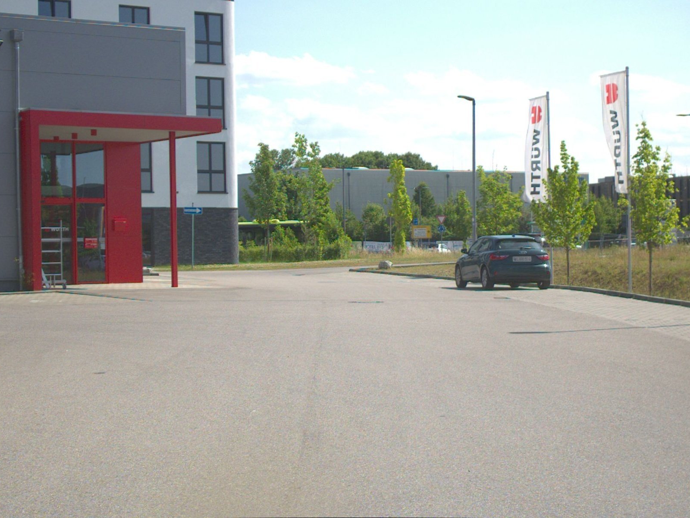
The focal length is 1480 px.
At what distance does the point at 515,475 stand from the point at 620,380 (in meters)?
5.83

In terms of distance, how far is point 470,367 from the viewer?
52.7 ft

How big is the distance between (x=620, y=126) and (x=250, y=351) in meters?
32.4

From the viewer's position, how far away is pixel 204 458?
9.79 m

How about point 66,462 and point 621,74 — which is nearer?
point 66,462

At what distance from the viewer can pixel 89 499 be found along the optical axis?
8376mm

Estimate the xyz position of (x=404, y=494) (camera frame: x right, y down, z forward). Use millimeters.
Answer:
(341, 1339, 8482)

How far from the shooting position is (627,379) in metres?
14.7

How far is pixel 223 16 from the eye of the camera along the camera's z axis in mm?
73633

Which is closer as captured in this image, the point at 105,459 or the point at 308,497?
the point at 308,497

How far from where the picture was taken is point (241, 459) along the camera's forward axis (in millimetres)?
9878

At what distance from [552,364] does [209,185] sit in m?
57.2

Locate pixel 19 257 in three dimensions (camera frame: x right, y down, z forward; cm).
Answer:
(-792, -2, 3595)

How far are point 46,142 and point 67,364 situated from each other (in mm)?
19688

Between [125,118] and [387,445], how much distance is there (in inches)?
1078

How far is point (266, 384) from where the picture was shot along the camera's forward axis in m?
14.5

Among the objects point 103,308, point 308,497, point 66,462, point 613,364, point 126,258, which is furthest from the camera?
point 126,258

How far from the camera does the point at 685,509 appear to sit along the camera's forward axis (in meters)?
8.11

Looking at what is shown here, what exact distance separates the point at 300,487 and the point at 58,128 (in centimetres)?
3034

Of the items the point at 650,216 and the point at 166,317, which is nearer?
the point at 166,317

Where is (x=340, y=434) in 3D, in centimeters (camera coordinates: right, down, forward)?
(-3, 129, 1094)

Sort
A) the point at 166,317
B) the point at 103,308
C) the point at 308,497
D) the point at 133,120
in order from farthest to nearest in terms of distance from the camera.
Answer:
the point at 133,120 > the point at 103,308 > the point at 166,317 > the point at 308,497

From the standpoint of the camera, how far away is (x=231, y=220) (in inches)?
2891
